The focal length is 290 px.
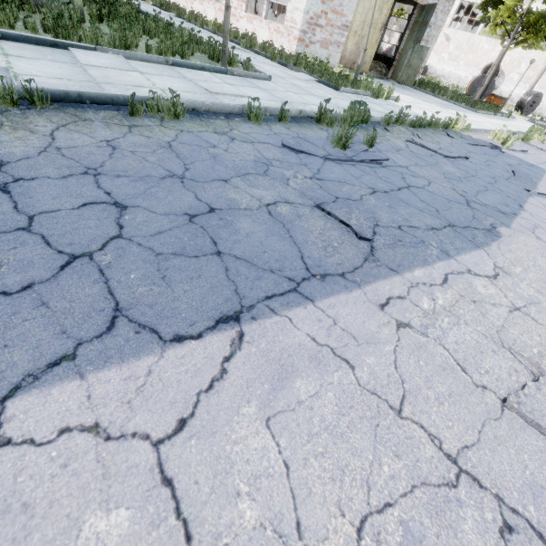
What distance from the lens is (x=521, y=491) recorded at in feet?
4.65

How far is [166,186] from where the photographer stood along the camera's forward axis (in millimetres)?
2815

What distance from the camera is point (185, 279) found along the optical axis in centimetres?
197

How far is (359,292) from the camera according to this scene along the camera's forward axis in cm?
229

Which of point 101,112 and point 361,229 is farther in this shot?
point 101,112

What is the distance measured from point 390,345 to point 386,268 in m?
0.90

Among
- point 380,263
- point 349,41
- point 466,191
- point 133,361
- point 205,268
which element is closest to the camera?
point 133,361

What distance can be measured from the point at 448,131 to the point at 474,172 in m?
4.21

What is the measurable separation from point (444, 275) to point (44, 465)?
3.10 metres

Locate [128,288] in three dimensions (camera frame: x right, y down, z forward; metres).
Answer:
(-0.89, 0.10, 1.81)

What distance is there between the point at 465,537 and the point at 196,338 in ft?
5.07

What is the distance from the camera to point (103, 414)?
1.28 meters

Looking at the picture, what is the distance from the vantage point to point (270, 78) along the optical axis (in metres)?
8.44

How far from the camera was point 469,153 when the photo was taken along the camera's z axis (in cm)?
757

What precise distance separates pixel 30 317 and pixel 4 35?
6.59 meters

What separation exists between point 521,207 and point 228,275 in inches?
223

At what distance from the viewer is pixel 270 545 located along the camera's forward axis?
1075 millimetres

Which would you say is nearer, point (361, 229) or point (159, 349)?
point (159, 349)

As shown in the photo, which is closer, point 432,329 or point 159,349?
point 159,349

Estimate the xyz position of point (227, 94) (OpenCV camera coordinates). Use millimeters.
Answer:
(-922, -3670, 6022)

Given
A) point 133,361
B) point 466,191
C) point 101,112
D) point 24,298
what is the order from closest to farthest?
point 133,361
point 24,298
point 101,112
point 466,191

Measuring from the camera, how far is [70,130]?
321 cm

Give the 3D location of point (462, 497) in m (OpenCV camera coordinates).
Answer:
(0.89, 1.06, 1.34)
